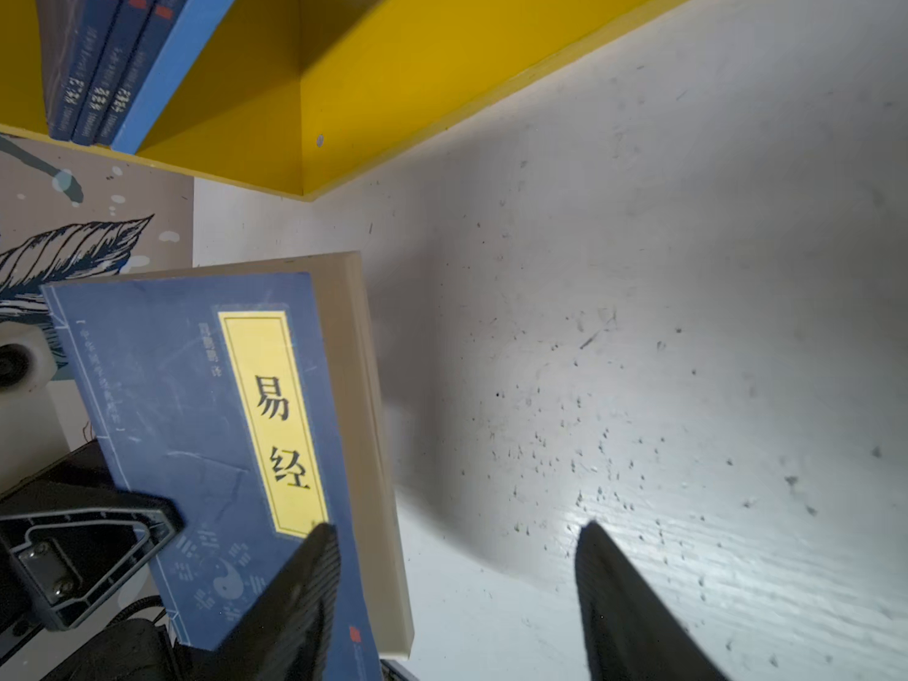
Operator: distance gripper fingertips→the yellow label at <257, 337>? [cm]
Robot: It measures 9.6 cm.
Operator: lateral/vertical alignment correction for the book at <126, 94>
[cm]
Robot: Roughly 16.8 cm to the left and 8.3 cm up.
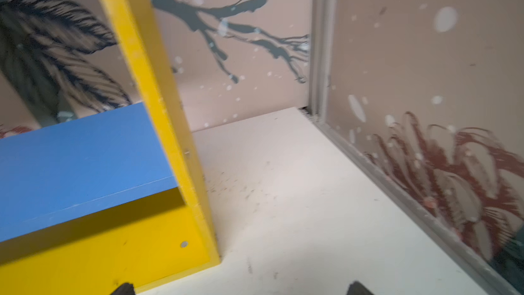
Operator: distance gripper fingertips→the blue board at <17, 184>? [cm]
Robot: It measures 25.0 cm.
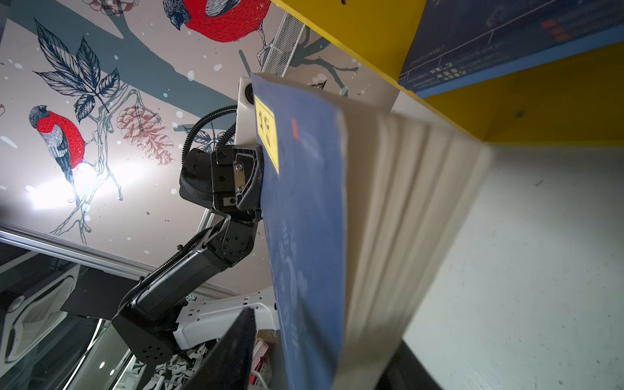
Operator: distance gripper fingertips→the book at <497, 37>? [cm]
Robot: It measures 21.8 cm.
